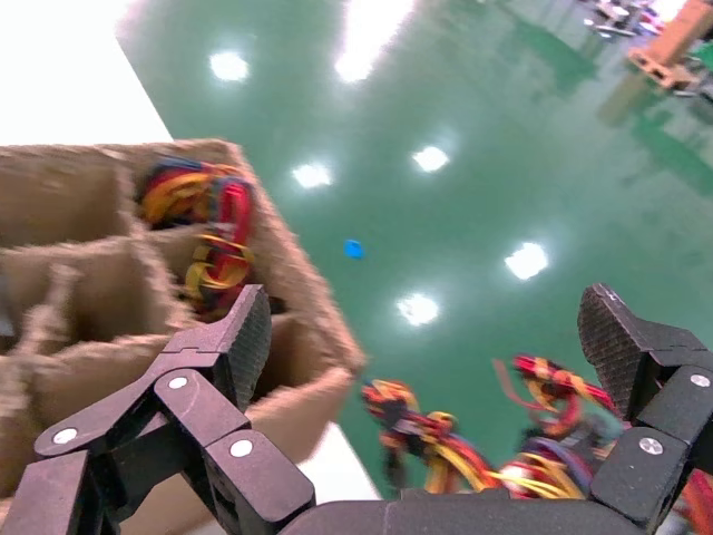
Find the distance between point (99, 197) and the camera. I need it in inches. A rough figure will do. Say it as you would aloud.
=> Seventeen inches.
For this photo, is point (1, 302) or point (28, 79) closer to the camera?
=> Point (1, 302).
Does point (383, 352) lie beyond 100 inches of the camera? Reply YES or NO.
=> NO.
